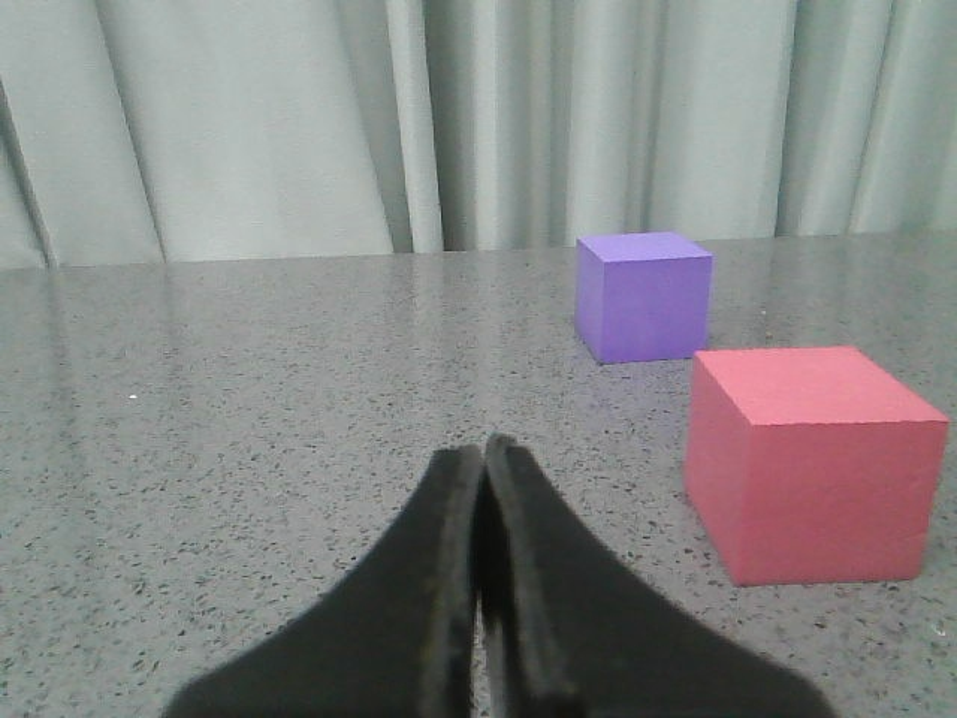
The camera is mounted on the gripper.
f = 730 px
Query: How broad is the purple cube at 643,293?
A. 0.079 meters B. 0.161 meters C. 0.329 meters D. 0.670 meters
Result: A
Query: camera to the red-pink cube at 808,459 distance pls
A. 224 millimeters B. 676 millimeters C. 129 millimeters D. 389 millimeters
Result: A
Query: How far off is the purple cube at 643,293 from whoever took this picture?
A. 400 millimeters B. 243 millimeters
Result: A
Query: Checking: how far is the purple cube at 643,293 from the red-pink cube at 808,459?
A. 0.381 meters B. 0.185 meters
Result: B
